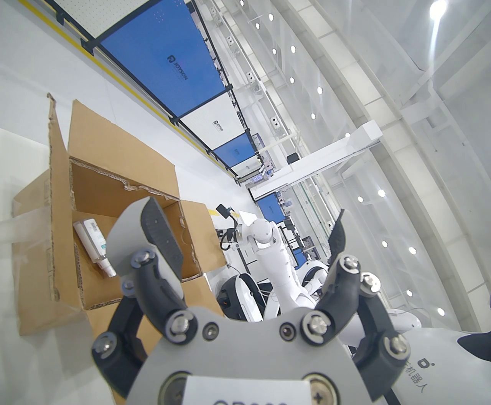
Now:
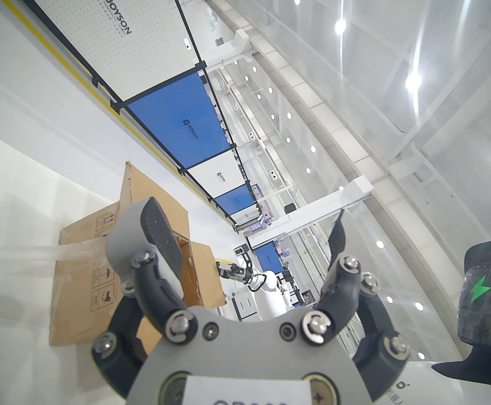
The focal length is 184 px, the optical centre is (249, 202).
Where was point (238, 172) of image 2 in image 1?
[236, 120]
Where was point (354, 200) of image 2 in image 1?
[360, 148]
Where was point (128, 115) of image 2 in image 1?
[104, 55]
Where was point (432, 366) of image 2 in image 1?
[458, 341]
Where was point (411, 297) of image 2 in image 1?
[406, 242]
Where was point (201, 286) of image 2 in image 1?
[197, 249]
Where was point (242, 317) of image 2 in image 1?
[246, 263]
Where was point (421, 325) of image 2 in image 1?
[413, 269]
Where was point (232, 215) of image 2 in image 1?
[233, 167]
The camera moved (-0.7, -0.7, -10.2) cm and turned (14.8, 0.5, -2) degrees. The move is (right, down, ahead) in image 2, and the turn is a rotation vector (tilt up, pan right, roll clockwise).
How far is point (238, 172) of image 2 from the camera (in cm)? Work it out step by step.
In image 1: (236, 120)
Lens distortion: small
Without the rotation = (236, 120) rotated by (-14.8, -0.5, 2) degrees = (237, 172)
Disparity in x = 237 - 238 = -1 px, too small to triangulate
Estimated depth: about 401.9 cm
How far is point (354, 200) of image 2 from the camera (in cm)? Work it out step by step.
In image 1: (360, 148)
Lens distortion: small
Without the rotation = (360, 148) rotated by (-14.8, -0.5, 2) degrees = (355, 201)
Disparity in x = 355 - 354 = 1 px, too small to triangulate
Estimated depth: about 530.5 cm
